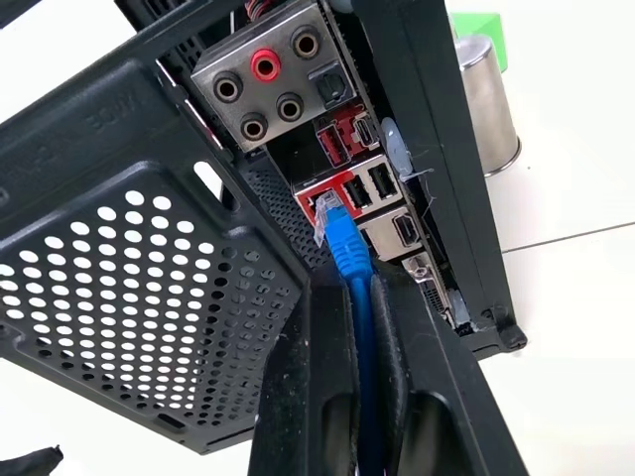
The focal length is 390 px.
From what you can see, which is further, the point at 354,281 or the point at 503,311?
the point at 503,311

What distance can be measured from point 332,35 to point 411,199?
0.172ft

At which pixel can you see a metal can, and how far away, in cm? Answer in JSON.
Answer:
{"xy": [486, 98], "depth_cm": 23.7}

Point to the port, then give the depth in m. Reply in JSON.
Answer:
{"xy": [316, 199], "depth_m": 0.115}

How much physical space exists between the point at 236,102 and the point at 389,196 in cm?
5.0

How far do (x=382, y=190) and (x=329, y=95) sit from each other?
33mm

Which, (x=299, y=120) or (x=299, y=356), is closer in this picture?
(x=299, y=356)

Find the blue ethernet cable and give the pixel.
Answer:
[350,259]

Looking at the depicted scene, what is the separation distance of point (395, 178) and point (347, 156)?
0.016 metres

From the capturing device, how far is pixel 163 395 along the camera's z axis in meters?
0.167

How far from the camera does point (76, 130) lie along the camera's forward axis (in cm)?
9.4

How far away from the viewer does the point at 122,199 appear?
10.7cm

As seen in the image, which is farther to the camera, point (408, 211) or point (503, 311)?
point (503, 311)

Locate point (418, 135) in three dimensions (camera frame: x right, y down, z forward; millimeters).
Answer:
(28, -28, 105)

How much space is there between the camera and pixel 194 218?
11.4 cm

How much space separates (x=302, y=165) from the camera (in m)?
0.119

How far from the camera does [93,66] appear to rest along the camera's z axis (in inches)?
3.47

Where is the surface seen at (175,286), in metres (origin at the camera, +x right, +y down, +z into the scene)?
(-0.046, 0.016, 0.129)

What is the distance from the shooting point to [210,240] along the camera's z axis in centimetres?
12.0

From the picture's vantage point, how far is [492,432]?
0.183ft
